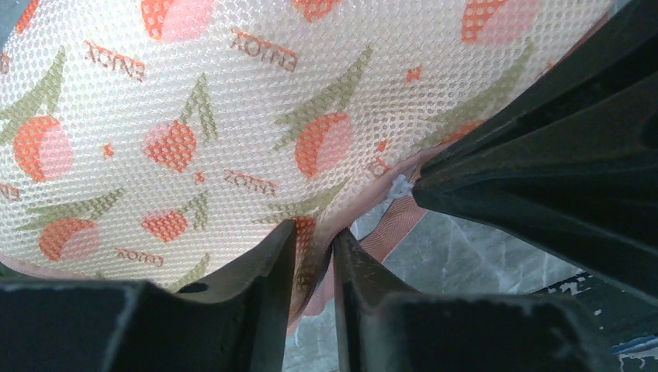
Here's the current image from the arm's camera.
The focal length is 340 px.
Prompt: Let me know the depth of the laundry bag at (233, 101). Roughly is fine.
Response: 12 centimeters

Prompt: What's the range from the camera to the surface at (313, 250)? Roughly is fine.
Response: 14 centimeters

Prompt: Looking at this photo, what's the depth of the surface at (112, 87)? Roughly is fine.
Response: 12 centimeters

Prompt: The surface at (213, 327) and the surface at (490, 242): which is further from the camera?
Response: the surface at (490, 242)

